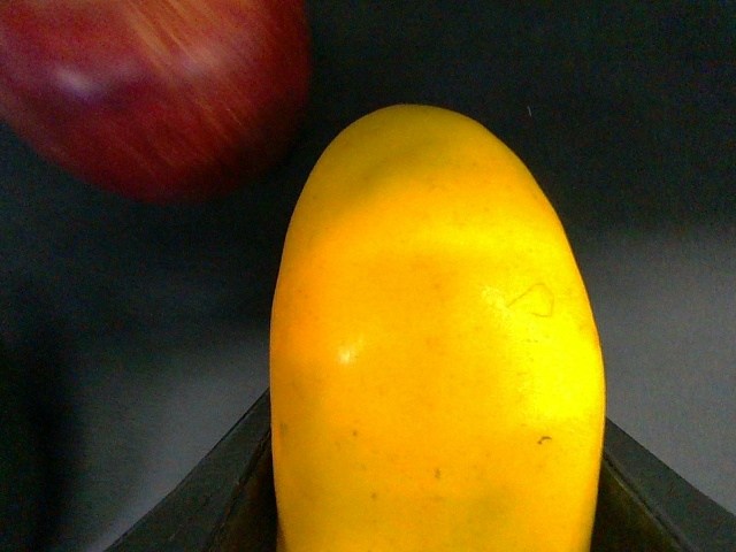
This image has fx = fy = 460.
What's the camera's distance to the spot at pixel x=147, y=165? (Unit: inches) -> Approximately 4 inches
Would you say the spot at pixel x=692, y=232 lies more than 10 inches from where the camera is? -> Nope
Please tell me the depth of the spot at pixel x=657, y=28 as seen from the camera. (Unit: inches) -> Approximately 6 inches
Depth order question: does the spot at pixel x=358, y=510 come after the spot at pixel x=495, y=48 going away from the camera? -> Nope
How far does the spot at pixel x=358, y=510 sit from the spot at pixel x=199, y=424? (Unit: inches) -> Approximately 4 inches
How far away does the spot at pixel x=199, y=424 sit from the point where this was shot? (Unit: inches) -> Approximately 6 inches
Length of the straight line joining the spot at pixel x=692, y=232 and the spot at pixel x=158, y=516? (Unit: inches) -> Approximately 7 inches
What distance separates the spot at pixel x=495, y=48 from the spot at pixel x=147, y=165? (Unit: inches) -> Approximately 5 inches
